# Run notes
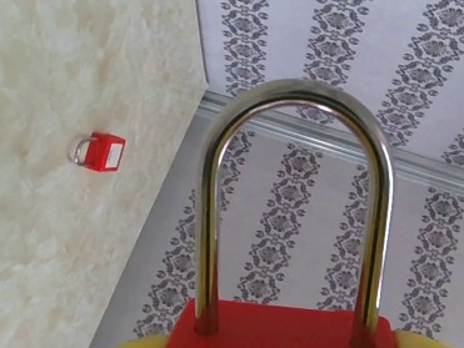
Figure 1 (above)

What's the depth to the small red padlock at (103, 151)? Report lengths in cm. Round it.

53

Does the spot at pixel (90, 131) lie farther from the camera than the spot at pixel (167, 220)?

No.

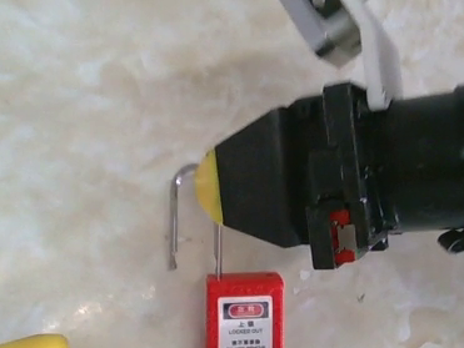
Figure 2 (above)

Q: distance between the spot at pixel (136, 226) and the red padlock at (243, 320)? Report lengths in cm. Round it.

8

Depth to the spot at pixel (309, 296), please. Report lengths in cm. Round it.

30

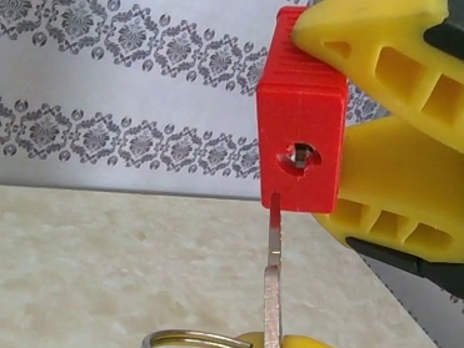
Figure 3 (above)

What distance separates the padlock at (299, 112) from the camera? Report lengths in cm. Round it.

11

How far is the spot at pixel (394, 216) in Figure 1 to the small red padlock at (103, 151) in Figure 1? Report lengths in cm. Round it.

54

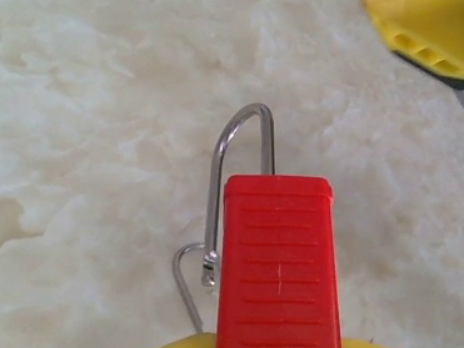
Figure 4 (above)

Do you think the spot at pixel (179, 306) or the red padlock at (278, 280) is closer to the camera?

red padlock at (278, 280)

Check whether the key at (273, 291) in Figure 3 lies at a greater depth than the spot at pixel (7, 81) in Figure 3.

No.

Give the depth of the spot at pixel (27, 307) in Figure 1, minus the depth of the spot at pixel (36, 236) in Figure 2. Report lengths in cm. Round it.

26

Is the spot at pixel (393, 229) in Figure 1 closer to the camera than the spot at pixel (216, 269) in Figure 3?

No.

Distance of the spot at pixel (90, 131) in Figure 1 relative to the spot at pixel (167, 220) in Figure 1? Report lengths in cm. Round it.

36

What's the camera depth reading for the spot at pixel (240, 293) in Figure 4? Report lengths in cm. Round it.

8

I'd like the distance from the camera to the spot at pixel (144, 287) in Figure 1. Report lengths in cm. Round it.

82

